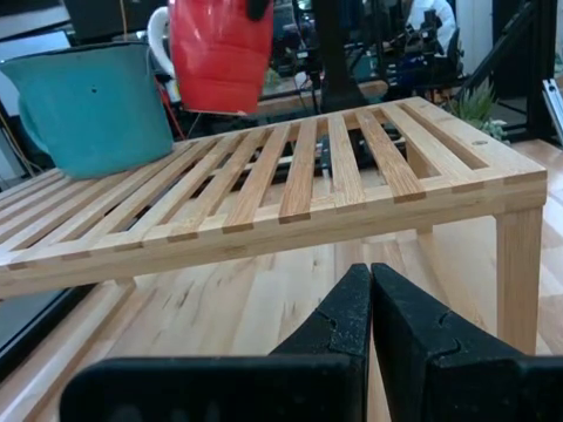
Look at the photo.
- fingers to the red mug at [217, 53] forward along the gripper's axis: 234 mm
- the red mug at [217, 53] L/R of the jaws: left
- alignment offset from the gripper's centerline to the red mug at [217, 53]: left: 104 mm and up: 74 mm
